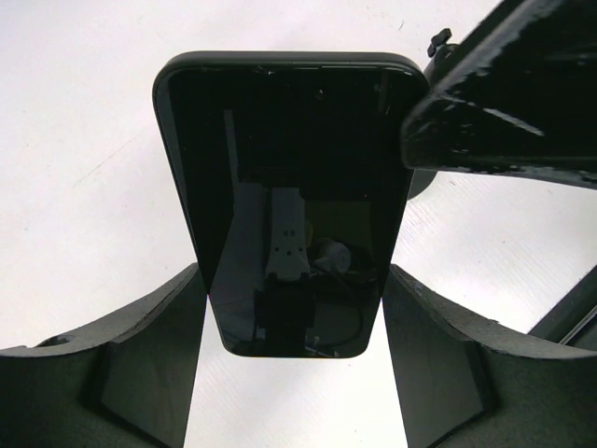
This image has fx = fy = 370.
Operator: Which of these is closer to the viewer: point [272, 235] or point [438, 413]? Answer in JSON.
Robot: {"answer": "point [438, 413]"}
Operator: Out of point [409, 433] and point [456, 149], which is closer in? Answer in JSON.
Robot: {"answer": "point [456, 149]"}
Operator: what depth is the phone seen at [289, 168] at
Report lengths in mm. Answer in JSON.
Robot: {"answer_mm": 104}
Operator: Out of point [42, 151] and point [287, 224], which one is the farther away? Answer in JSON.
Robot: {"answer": "point [42, 151]"}
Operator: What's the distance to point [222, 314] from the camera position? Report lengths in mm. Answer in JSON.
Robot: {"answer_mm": 155}
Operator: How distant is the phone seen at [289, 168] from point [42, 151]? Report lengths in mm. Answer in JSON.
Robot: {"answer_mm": 426}
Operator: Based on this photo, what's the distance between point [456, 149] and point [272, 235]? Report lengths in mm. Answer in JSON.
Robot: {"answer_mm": 63}
